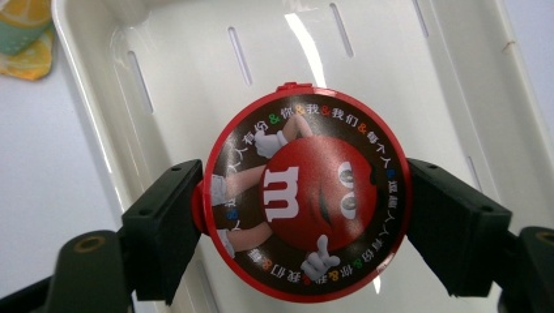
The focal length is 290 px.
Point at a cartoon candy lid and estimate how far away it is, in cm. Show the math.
Pixel: (306, 192)
Edge pixels: (232, 119), (382, 269)
Size in the image = sqrt((382 - 232)**2 + (269 - 119)**2) = 212 px
Real size ~ 5.5 cm
Depth = focal length * real size / size in the image = 290 * 5.5 / 212 = 7.5 cm
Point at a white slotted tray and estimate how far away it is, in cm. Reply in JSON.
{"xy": [175, 60], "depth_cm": 15.5}
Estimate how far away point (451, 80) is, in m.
0.18
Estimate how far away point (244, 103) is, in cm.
16.0
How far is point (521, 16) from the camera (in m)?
0.20
